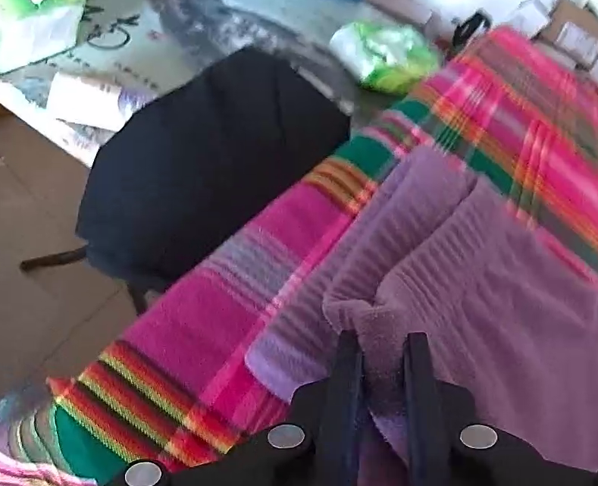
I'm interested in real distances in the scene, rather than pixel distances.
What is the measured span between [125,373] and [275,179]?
9.40 inches

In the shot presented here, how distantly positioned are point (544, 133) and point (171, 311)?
37.8 centimetres

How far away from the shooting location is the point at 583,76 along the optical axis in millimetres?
1127

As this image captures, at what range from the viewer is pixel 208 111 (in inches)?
14.02

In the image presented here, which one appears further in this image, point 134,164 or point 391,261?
point 134,164

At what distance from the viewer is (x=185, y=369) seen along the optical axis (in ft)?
0.476

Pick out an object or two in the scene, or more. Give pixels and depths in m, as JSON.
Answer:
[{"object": "purple trousers", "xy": [542, 346], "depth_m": 0.180}, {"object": "striped bedspread", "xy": [580, 157], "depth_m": 0.392}]

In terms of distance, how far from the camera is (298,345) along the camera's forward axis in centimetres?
14.8

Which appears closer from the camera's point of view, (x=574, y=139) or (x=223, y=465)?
(x=223, y=465)

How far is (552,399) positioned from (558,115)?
1.245 feet

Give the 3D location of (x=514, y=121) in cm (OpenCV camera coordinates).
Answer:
(18.5, -10.7, 36.7)

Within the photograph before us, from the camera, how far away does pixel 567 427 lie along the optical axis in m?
0.165

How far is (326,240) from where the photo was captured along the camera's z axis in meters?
0.201

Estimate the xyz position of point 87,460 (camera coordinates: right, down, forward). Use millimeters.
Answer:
(-67, 65, 120)

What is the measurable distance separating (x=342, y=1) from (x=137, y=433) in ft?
2.408

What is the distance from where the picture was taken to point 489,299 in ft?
0.582

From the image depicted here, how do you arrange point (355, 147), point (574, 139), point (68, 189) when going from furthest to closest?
1. point (68, 189)
2. point (574, 139)
3. point (355, 147)

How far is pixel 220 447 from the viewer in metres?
0.133
